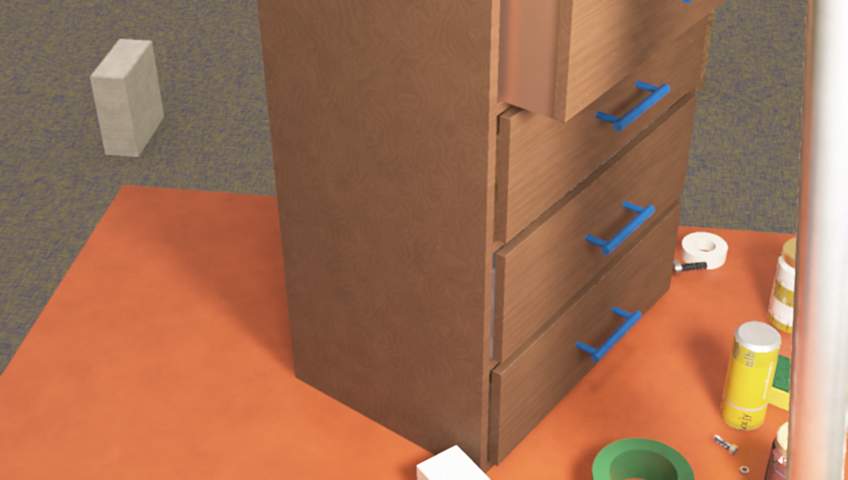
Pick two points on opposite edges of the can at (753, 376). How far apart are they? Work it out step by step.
Real span: about 5.1 cm
Opposite edges: (727, 371), (772, 380)
Span in pixels = sqrt((772 - 727)^2 + (380 - 371)^2) = 46 px
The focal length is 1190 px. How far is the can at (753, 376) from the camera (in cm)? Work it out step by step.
Distance from the camera = focal length * real span / span in pixels = 1190 * 5.1 / 46 = 131.9 cm
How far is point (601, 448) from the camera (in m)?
1.416
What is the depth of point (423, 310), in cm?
129.0
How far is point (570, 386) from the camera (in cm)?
146.9
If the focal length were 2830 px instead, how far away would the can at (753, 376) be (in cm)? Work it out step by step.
Distance from the camera = focal length * real span / span in pixels = 2830 * 5.1 / 46 = 313.8 cm
